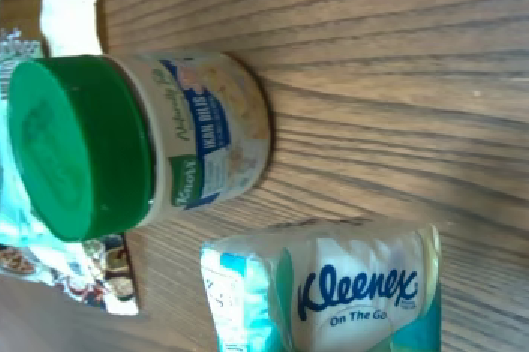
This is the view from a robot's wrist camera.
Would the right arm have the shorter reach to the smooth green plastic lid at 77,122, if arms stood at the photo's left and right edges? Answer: no
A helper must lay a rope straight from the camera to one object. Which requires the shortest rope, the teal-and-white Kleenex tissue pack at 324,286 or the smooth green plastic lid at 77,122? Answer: the teal-and-white Kleenex tissue pack
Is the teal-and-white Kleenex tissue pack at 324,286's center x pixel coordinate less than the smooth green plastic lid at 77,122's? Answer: no
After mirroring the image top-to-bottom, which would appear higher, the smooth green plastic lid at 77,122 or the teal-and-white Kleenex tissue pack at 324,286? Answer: the teal-and-white Kleenex tissue pack
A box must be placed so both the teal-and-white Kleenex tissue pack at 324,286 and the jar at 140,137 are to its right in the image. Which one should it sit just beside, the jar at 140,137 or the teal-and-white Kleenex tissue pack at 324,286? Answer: the jar
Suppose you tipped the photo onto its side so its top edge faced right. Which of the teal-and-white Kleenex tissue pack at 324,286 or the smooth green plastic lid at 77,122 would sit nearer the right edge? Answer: the smooth green plastic lid
